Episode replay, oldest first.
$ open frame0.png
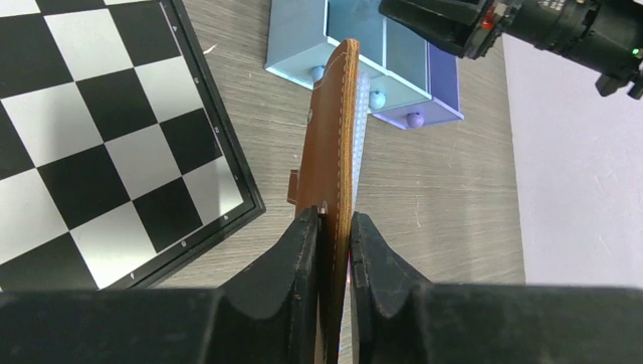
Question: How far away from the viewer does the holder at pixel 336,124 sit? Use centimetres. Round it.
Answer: 12

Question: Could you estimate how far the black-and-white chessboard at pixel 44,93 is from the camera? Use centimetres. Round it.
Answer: 22

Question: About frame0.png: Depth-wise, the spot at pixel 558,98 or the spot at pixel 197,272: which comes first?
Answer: spot at pixel 197,272

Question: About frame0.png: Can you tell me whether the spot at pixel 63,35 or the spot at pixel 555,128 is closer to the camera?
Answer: spot at pixel 63,35

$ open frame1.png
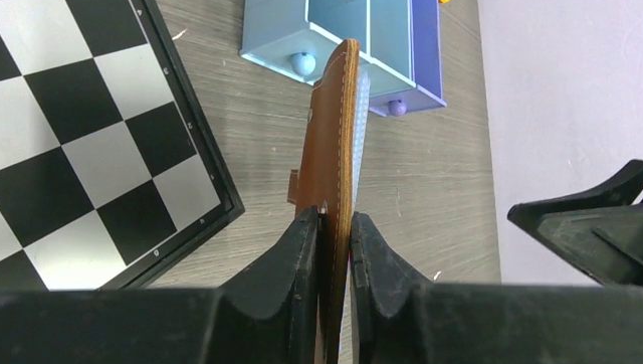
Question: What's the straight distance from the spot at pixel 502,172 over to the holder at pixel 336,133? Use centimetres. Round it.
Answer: 78

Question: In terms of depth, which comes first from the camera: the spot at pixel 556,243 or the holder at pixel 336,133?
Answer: holder at pixel 336,133

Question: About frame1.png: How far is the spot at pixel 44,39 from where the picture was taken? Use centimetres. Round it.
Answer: 21

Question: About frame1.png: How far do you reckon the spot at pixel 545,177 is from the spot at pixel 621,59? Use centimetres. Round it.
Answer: 23

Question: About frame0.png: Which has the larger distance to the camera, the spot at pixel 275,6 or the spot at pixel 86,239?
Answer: spot at pixel 275,6

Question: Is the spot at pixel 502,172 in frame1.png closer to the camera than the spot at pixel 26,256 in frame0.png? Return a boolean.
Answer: false

